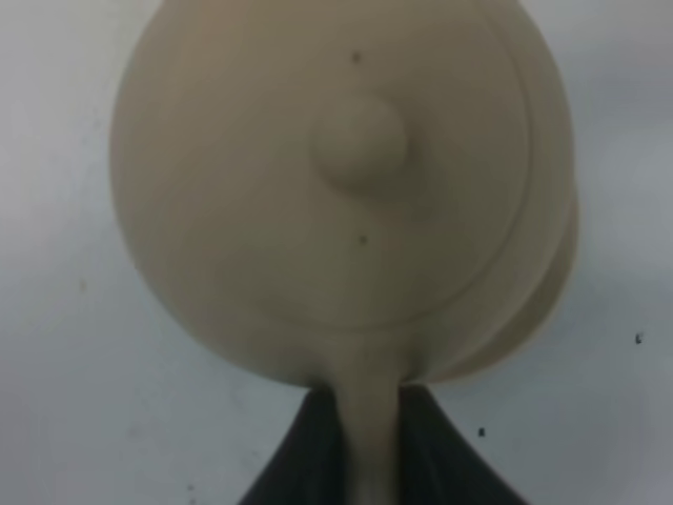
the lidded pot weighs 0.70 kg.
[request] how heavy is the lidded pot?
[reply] 0.70 kg
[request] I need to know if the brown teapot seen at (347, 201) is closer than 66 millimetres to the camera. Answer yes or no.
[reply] No
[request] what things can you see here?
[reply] a beige teapot-like pot with a lid, a pale speckled surface under it, and dark gripper fingers at the bottom edge.
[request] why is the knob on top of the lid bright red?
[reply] it isn't red, the knob is the same beige-brown colour as the lid.
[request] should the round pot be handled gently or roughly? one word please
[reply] gently
